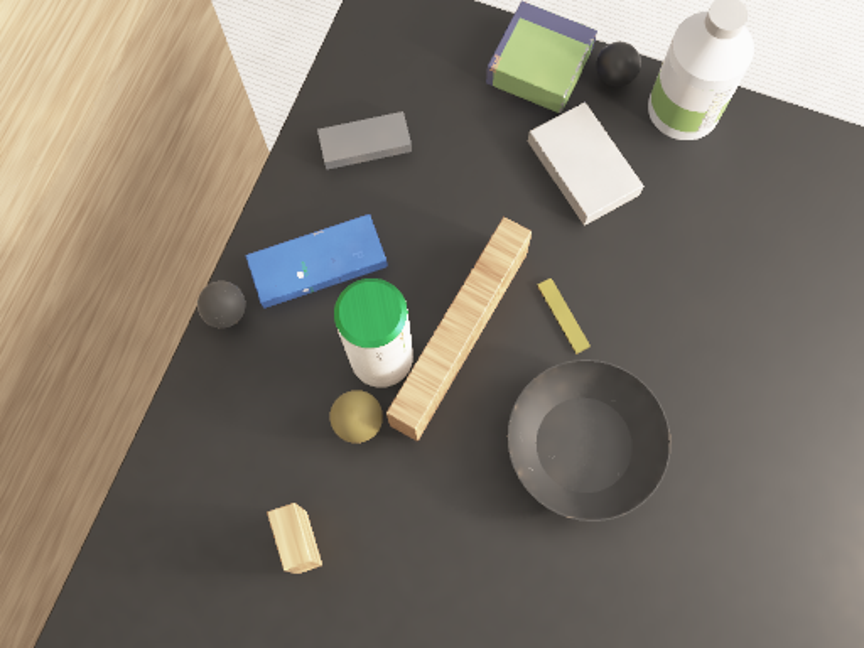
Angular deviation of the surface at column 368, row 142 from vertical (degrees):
89
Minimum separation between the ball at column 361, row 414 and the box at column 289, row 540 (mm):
63
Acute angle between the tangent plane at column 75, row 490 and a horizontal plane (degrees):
90
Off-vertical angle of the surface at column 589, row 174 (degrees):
90
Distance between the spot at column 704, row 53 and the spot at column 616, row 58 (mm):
106
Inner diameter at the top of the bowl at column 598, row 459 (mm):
127
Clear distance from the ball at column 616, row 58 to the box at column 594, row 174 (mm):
30
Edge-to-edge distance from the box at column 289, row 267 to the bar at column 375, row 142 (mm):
58
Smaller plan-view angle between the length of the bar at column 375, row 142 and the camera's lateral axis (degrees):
13
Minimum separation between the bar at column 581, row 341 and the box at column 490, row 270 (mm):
22
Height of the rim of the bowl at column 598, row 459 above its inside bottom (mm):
29
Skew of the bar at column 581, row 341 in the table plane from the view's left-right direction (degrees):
63
